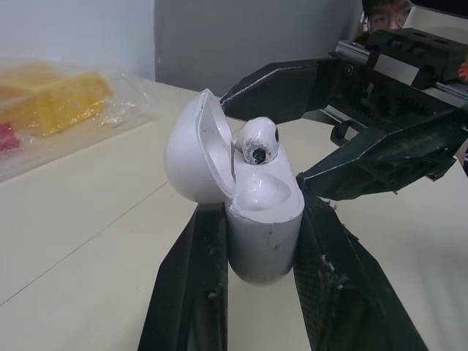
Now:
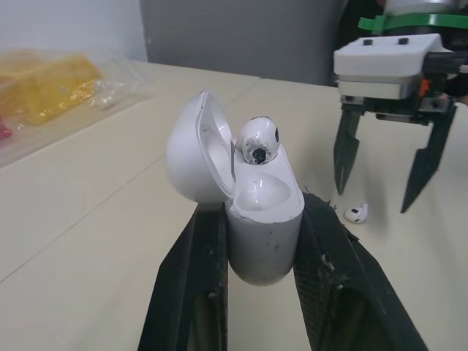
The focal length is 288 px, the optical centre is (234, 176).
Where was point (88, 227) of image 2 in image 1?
[95, 248]
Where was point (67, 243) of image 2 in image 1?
[73, 262]
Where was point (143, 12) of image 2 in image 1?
[157, 35]
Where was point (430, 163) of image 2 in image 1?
moved
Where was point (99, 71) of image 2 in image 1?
[111, 90]
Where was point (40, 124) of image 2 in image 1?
[50, 138]
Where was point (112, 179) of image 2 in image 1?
[120, 199]
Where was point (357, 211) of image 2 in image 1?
hidden
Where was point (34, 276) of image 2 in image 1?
[39, 296]
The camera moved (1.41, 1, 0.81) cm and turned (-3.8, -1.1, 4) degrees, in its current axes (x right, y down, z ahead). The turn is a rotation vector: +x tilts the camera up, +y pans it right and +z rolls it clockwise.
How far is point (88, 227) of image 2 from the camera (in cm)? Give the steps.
In image 1: (95, 248)
Lens distortion: small
With the camera's turn undone = (95, 248) rotated by (3.8, 1.1, -4) degrees = (108, 237)
Parallax in x = 108 - 88 = 20 px
Pixels from centre = 108 - 234 = -126 px
Depth = (focal length · move right - pixels from centre · move ahead) / parallax = (288 · 1.41 - (-126) · 0.81) / 20 = (406.08 - (-102.06)) / 20 = 508.14 / 20 = 25.4 cm
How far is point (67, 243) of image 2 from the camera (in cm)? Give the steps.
In image 1: (73, 262)
Lens distortion: small
With the camera's turn undone = (73, 262) rotated by (3.8, 1.1, -4) degrees = (89, 251)
Parallax in x = 89 - 67 = 22 px
Pixels from centre = 89 - 234 = -145 px
Depth = (focal length · move right - pixels from centre · move ahead) / parallax = (288 · 1.41 - (-145) · 0.81) / 22 = (406.08 - (-117.45)) / 22 = 523.53 / 22 = 23.8 cm
